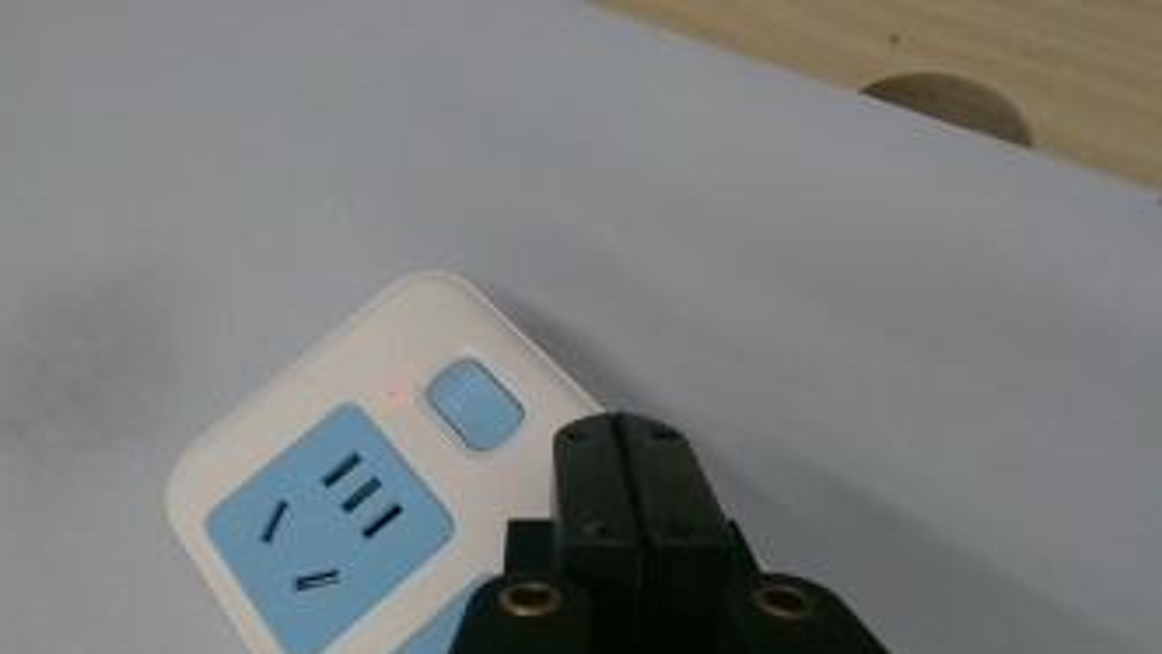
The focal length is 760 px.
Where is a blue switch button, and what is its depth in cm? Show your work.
Position in the image: (474, 403)
Edge pixels: (452, 425), (499, 378)
Size in pixels = sqrt((499 - 452)^2 + (425 - 378)^2) = 66 px
True size ≈ 1.2 cm
Depth = focal length * true size / size in pixels = 760 * 1.2 / 66 = 13.8 cm
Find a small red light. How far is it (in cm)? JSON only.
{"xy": [393, 389], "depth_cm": 13.7}
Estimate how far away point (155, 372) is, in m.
0.18
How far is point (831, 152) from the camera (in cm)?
17.8
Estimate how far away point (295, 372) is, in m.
0.14
